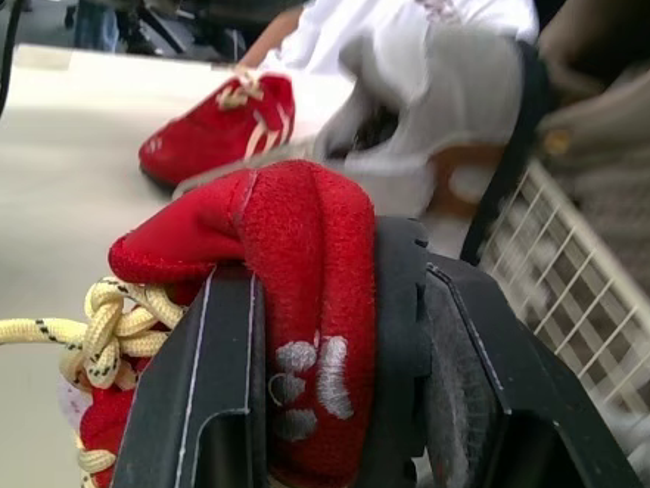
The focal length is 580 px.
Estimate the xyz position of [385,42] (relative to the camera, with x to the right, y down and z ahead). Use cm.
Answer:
(2.1, -7.1, 20.3)

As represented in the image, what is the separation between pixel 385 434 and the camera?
8.0 centimetres

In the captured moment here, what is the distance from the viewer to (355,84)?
21.7 cm

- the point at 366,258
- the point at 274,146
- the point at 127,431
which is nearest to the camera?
the point at 127,431

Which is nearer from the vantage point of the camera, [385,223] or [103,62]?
[385,223]

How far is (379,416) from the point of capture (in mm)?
80

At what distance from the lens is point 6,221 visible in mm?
387

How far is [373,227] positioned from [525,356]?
3.1 cm

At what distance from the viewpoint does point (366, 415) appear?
79 millimetres

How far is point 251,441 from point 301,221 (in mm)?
34

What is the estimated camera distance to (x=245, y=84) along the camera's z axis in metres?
0.481

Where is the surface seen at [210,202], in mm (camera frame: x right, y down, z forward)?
(-18, -6, 89)

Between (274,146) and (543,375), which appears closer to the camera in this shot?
(543,375)

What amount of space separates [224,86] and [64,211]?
0.572ft

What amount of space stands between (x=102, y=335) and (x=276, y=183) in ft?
0.138

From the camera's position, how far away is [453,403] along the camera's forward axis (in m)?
0.072

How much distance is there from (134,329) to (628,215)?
17.0cm

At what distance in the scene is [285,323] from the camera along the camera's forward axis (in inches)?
3.08

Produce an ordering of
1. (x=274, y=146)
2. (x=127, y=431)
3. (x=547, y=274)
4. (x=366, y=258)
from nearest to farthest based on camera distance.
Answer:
1. (x=127, y=431)
2. (x=366, y=258)
3. (x=547, y=274)
4. (x=274, y=146)

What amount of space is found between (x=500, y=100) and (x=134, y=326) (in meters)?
0.160

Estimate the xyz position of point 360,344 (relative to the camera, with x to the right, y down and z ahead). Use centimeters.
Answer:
(0.5, 1.3, 7.8)

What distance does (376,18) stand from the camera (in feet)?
3.201

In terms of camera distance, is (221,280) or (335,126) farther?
(335,126)
